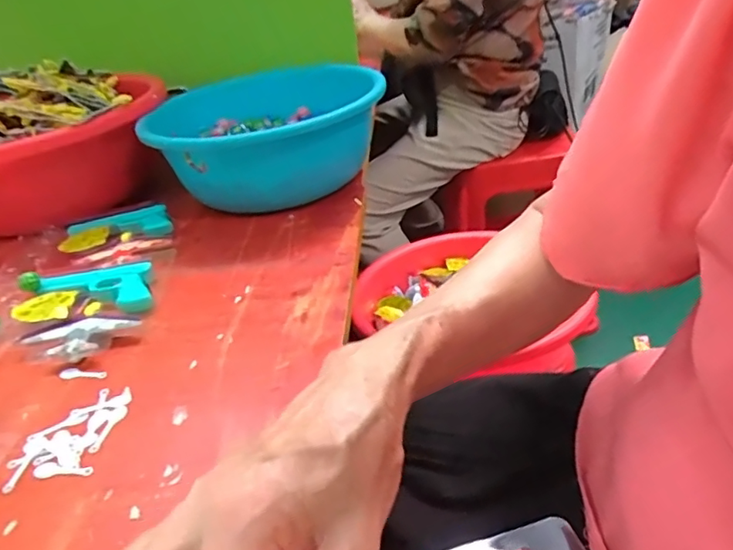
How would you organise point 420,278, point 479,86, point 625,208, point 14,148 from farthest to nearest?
point 479,86 > point 420,278 > point 14,148 > point 625,208

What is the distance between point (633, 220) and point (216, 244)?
0.40 m

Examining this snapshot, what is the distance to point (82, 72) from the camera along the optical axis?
0.77 metres

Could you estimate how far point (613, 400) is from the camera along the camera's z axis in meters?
0.38

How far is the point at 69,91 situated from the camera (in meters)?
0.68

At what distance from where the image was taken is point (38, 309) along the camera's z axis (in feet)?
1.56

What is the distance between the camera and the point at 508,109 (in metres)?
1.12

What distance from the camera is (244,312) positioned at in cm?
45.7

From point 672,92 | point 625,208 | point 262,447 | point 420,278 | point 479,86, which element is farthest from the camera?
point 479,86

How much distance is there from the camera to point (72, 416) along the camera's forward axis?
0.38 meters

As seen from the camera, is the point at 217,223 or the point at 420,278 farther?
the point at 420,278

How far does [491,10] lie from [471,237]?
450 millimetres

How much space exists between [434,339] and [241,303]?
0.24 m

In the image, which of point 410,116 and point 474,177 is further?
point 410,116

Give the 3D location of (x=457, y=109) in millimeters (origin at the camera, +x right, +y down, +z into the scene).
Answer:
(185, -336, 1114)

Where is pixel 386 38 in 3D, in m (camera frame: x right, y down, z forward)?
(0.042, -0.504, 1.169)

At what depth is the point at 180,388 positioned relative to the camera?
15.36 inches

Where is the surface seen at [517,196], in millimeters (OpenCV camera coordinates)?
(332, -173, 1209)

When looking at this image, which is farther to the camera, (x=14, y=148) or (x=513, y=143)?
(x=513, y=143)

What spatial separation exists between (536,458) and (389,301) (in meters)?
0.44

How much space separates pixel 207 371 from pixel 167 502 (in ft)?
0.35

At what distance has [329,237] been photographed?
538mm

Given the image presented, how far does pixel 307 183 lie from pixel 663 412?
402 mm
